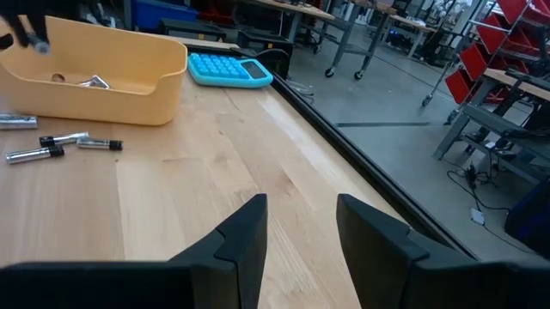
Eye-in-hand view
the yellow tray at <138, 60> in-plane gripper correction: 22.9 centimeters to the left, 4.3 centimeters up
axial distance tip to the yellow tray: 36.3 centimeters
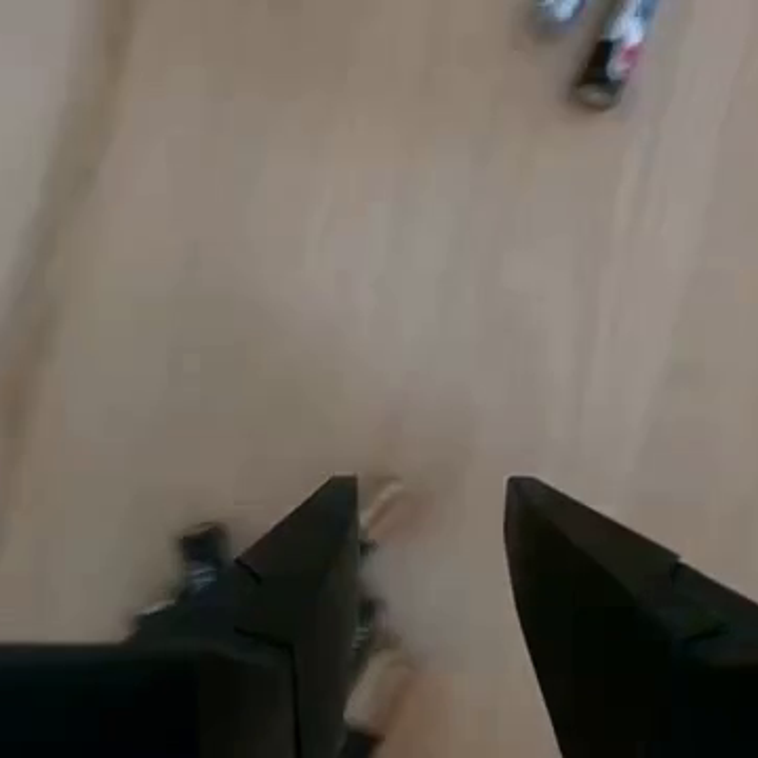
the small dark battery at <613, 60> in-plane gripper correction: 4.5 centimeters to the right, 7.0 centimeters up
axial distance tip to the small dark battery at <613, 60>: 7.5 centimeters
